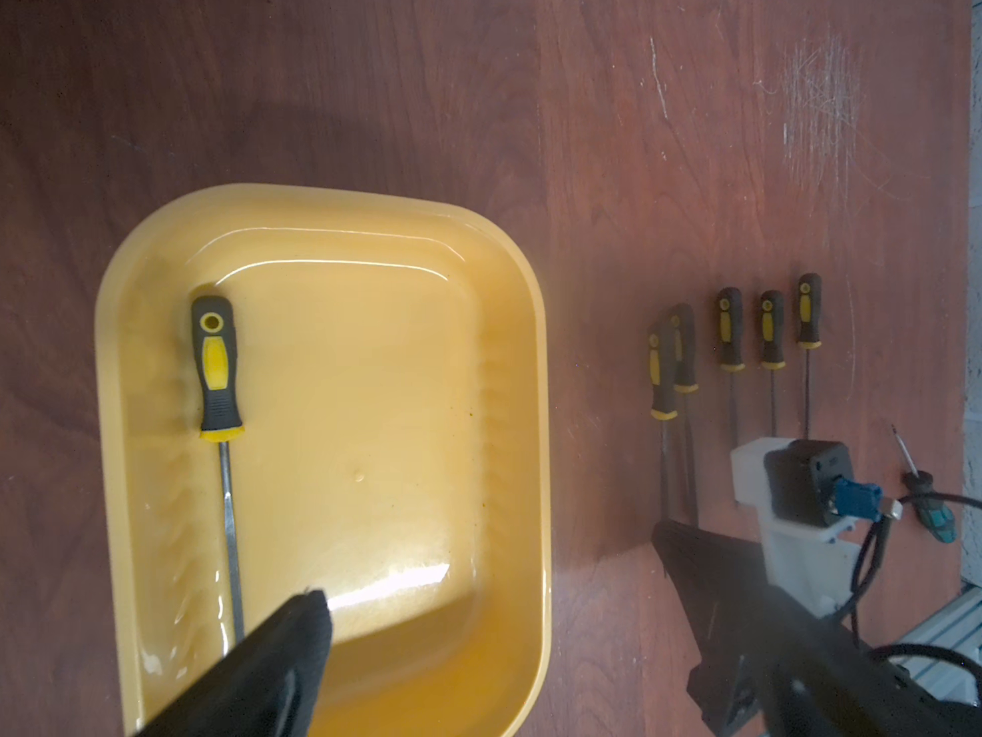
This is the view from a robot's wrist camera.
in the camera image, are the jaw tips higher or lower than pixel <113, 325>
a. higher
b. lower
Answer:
b
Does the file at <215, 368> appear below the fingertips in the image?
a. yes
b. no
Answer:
b
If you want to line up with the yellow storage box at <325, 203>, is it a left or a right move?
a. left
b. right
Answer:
a
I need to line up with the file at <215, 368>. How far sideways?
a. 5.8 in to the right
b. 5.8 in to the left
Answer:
b
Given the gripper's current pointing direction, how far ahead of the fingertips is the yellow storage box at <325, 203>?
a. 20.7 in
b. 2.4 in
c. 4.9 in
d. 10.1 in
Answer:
c
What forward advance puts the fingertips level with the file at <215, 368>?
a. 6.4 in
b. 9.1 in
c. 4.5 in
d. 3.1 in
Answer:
c
